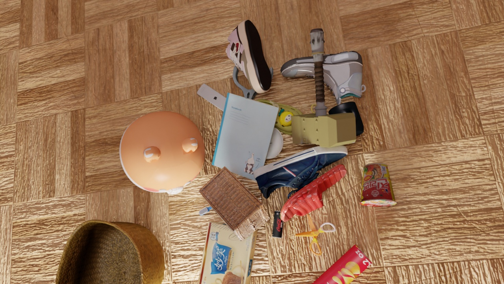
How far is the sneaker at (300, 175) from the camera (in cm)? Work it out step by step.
Opposite edges: (258, 186), (347, 152)
Physical size parallel to the image plane ~ 28.6 cm
Apparent size = sqrt((347 - 258)**2 + (186 - 152)**2) = 95 px
Focal length ~ 360 px
Depth = focal length * physical size / apparent size = 360 * 28.6 / 95 = 108.4 cm
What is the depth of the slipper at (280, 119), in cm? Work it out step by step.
Opposite edges: (257, 99), (291, 134)
Physical size parallel to the image plane ~ 15.8 cm
Apparent size = sqrt((291 - 257)**2 + (134 - 99)**2) = 49 px
Depth = focal length * physical size / apparent size = 360 * 15.8 / 49 = 116.1 cm
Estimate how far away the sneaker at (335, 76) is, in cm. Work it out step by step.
Opposite edges: (280, 72), (362, 61)
Physical size parallel to the image plane ~ 26.2 cm
Apparent size = sqrt((362 - 280)**2 + (72 - 61)**2) = 83 px
Depth = focal length * physical size / apparent size = 360 * 26.2 / 83 = 113.6 cm
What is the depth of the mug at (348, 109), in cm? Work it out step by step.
Opposite edges: (331, 108), (363, 132)
Physical size parallel to the image plane ~ 11.9 cm
Apparent size = sqrt((363 - 331)**2 + (132 - 108)**2) = 40 px
Depth = focal length * physical size / apparent size = 360 * 11.9 / 40 = 107.1 cm
